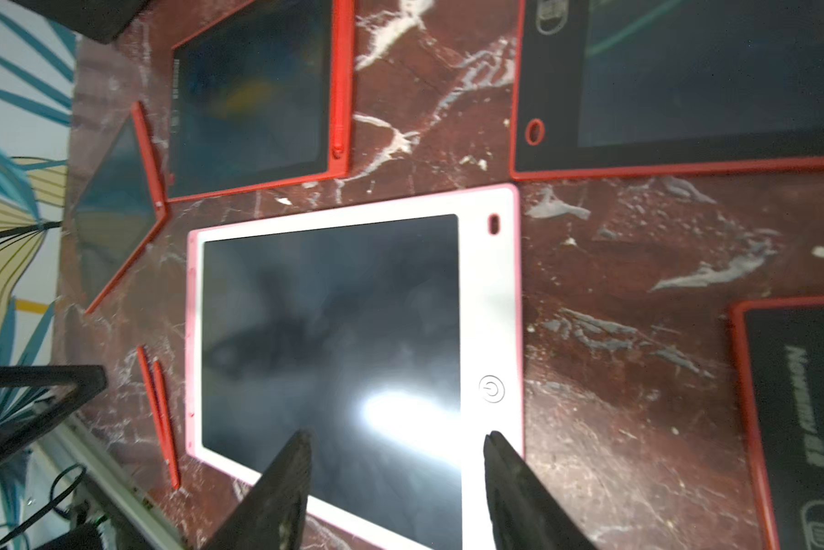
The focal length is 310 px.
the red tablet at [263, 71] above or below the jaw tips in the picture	above
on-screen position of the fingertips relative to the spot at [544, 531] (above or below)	above
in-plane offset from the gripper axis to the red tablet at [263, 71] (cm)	left 10 and up 11
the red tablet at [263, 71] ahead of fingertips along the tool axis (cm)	22
